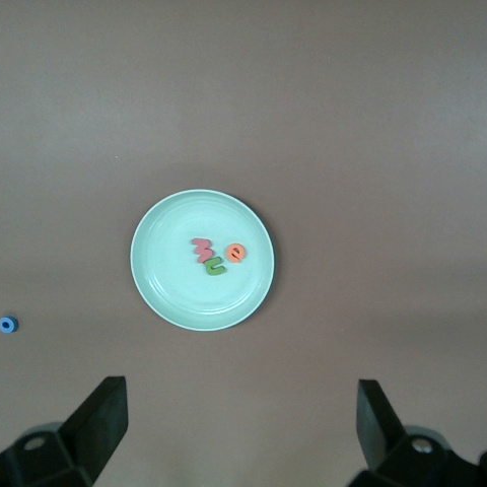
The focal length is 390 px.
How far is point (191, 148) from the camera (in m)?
0.54
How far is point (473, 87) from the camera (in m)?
0.50
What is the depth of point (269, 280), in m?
0.54
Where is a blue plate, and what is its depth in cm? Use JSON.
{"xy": [198, 299], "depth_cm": 56.7}
